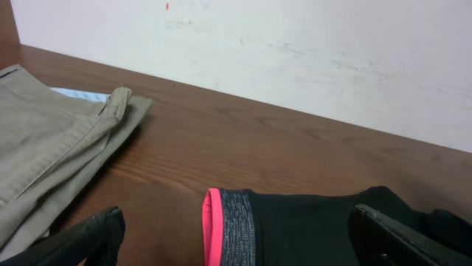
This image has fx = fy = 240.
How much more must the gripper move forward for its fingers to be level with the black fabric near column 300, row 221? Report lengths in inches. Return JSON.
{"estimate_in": 6.3}
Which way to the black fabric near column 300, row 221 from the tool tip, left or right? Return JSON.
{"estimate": "right"}
